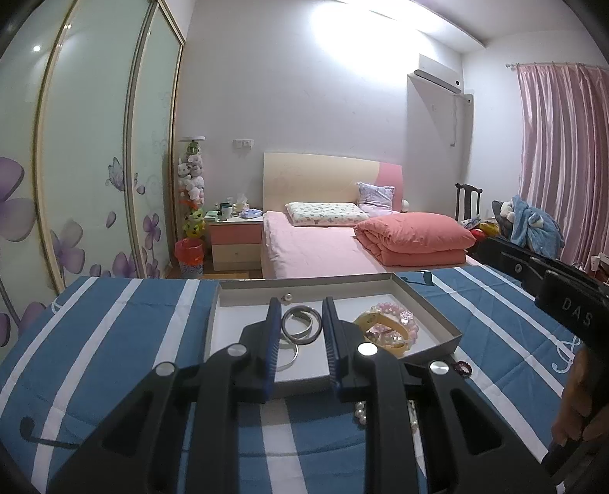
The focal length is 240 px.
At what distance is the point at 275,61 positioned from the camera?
1.758 m

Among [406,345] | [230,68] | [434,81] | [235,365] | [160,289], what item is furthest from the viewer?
[434,81]

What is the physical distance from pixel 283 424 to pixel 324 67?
2.588 m

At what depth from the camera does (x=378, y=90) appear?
204.8cm

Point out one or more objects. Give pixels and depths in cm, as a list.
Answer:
- striped cloth (109, 343): 22.8 cm
- back wall (342, 45): 180.0 cm

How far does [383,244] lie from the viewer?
1.322 m

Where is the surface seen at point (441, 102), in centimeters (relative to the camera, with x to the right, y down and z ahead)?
(173.0, -182.3, 222.0)

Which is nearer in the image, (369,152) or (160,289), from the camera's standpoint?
(160,289)

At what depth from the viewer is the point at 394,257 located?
1263mm

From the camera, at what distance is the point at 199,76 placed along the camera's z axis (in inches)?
64.92

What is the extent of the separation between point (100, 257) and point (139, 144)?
81.2 cm

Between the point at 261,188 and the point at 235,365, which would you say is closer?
the point at 235,365

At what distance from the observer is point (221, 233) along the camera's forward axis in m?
1.882

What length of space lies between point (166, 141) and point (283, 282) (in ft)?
6.598

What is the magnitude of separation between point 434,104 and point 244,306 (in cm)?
311.6

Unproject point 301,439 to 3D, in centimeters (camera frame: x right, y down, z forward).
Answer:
(-0.3, 17.6, 16.5)

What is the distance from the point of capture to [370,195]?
221.5cm

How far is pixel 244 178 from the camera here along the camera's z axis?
2.097 meters
